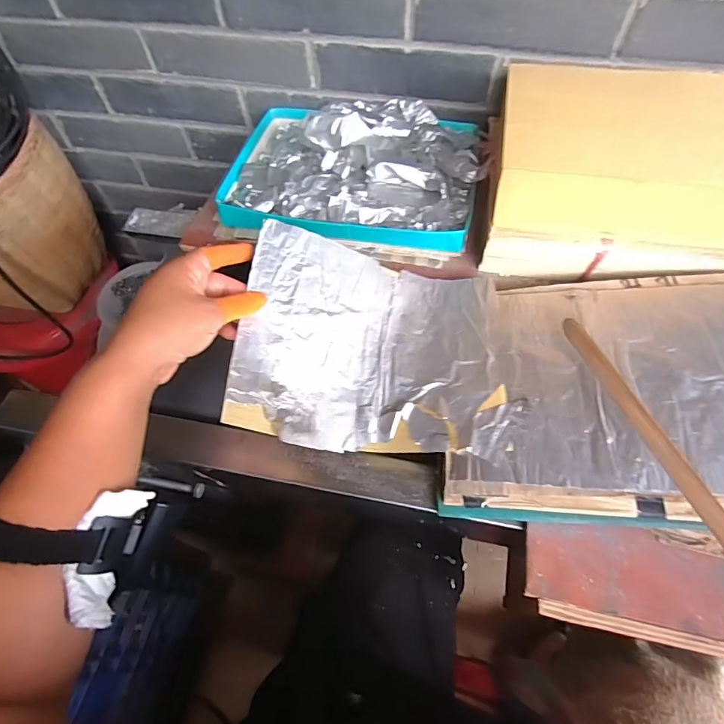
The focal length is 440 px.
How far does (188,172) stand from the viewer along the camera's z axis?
31.40 inches

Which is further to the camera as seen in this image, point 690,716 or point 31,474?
point 690,716

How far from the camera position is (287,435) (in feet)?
1.151

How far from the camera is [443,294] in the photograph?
46.3 centimetres

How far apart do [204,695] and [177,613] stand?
6.44 inches

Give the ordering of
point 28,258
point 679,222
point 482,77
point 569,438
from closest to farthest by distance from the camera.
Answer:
1. point 569,438
2. point 679,222
3. point 482,77
4. point 28,258

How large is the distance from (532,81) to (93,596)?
595mm

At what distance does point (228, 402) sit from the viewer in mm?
338

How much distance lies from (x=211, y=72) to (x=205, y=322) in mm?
489

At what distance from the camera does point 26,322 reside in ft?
2.931

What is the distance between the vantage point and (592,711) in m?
0.402

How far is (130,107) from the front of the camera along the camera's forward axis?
697 mm

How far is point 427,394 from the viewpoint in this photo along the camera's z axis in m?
0.402

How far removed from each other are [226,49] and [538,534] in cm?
68.5

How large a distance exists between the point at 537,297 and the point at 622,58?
1.029 ft

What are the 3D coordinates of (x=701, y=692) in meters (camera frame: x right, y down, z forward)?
(0.306, 0.298, 0.394)

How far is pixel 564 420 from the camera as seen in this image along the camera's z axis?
1.185ft

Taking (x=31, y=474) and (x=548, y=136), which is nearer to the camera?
(x=31, y=474)

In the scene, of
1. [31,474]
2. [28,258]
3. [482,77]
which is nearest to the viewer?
[31,474]

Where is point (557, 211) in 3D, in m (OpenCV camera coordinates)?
(0.190, -0.146, 0.424)

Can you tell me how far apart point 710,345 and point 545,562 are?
22.7cm

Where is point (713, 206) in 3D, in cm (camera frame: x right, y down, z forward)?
(31.2, -13.8, 38.6)
